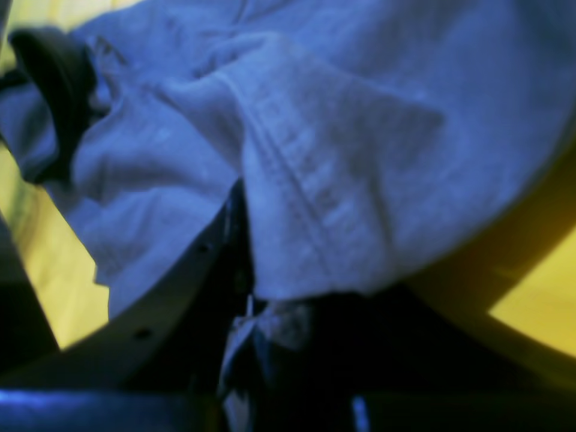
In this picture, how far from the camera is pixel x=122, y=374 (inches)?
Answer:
About 1.8 inches
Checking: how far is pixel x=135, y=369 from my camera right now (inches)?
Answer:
About 1.9 inches
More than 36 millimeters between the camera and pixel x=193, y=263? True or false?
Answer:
True
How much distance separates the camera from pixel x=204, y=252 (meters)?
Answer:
About 0.081 meters
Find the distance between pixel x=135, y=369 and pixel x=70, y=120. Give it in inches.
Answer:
About 10.0 inches
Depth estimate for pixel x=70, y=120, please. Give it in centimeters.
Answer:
About 23.9 centimeters
